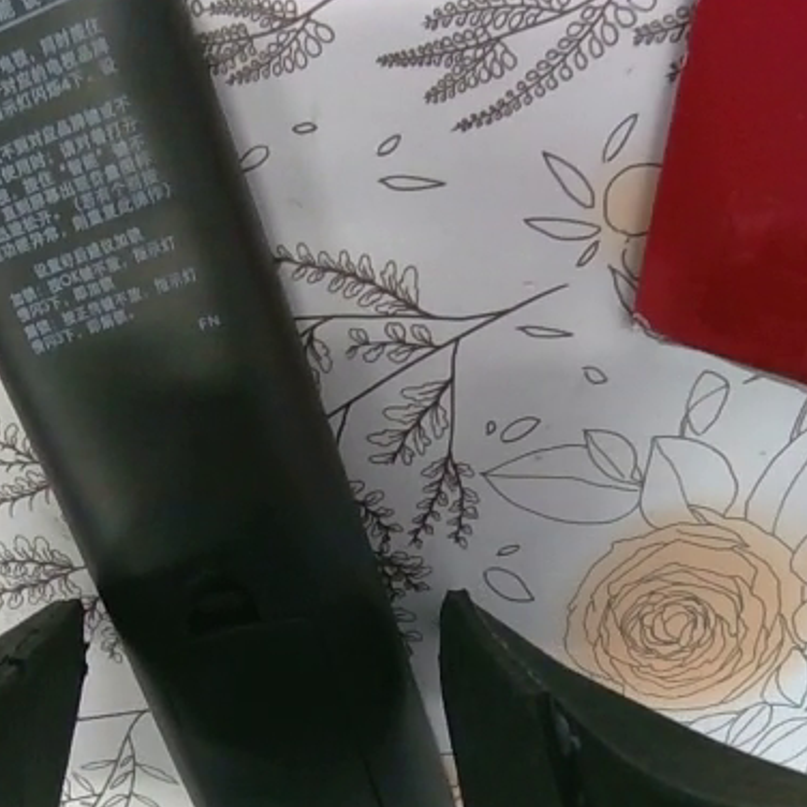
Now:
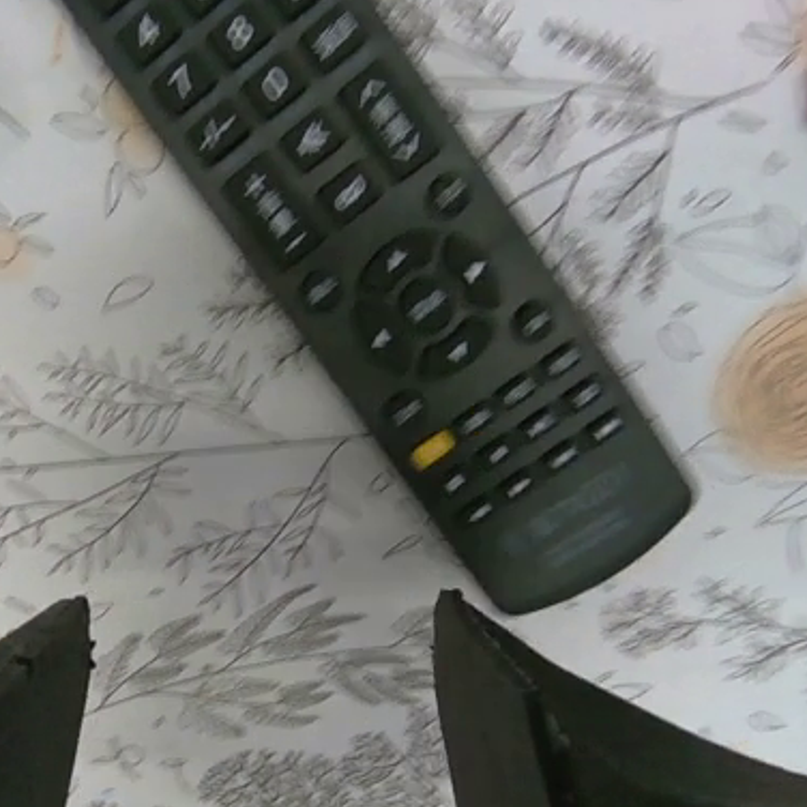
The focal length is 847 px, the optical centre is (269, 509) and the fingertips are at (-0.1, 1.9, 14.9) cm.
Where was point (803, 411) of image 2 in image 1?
[679, 645]
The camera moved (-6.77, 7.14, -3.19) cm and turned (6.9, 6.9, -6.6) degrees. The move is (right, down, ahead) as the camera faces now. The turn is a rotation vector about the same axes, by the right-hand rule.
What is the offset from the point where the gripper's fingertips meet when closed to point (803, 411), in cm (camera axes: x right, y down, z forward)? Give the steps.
Match in image 1: (679, 645)
Lens distortion: small
With the camera's turn undone = (679, 645) rotated by (-6.9, -6.9, 6.6) degrees = (546, 783)
Disparity in y = 783 - 411 = 372 px
Pixels from centre = 783 - 509 = 274 px
Depth = (focal length * move down - pixels from centre * move ahead) / disparity = (847 * 7.14 - 274 * (-3.19)) / 372 = (6047.58 - (-874.06)) / 372 = 6921.64 / 372 = 18.6 cm
Right of the camera ~ 11.9 cm
Down from the camera ~ -2.2 cm
Offset = (right, down, depth) - fingertips = (11.9, -2.2, 18.6) - (-0.1, 1.9, 14.9) = (12.0, -4.1, 3.7) cm
Is that point where the fingertips would close? no
